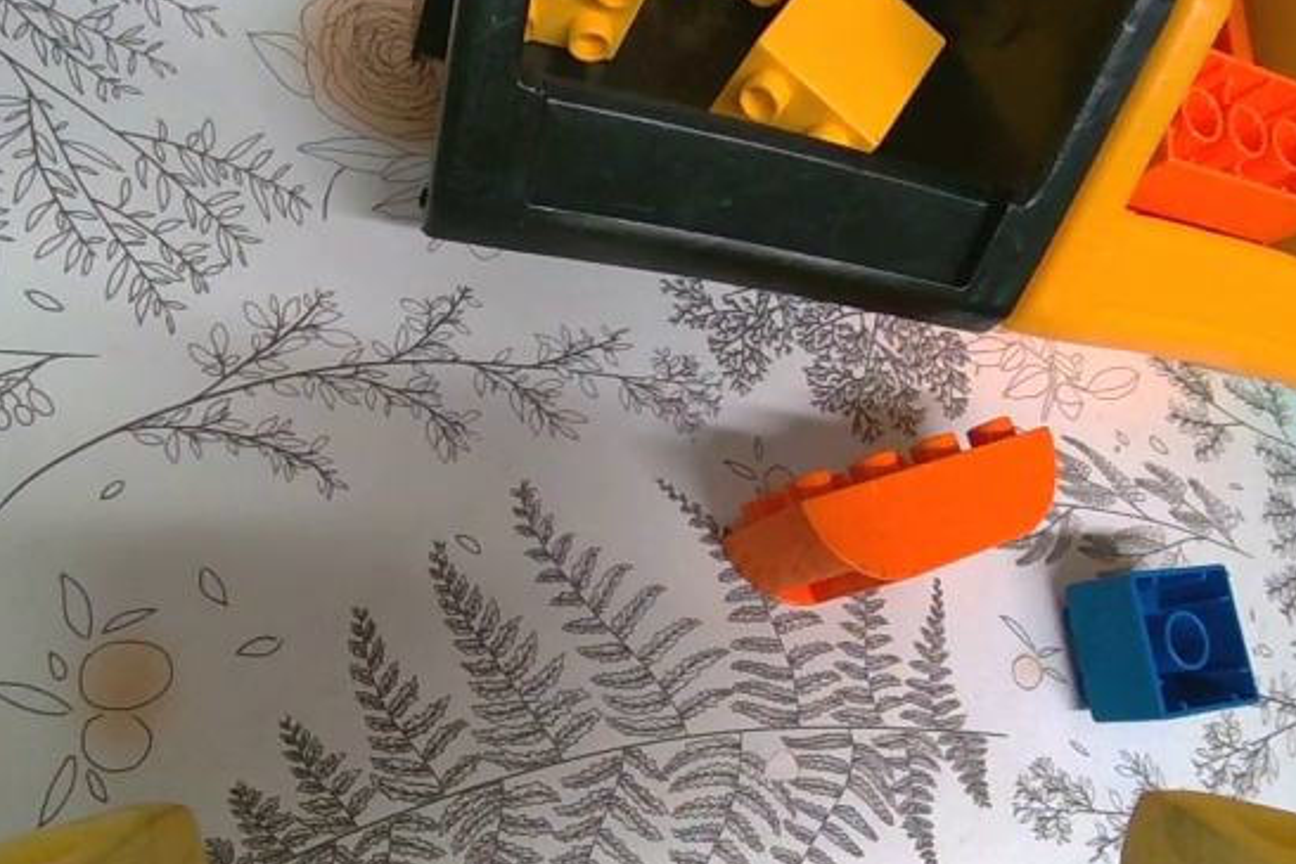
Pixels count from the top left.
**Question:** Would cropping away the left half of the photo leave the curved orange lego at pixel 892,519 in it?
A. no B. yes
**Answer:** B

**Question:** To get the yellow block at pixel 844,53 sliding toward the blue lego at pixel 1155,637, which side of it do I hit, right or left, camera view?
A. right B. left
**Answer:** B

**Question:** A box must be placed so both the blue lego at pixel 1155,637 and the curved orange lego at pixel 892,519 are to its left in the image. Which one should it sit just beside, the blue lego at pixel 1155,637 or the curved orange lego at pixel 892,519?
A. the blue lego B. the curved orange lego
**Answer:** A

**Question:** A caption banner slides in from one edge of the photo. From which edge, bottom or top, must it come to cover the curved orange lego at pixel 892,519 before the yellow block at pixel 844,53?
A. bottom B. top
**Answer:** A

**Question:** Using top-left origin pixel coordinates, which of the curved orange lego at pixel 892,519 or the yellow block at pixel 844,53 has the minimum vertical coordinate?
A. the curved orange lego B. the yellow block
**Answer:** B

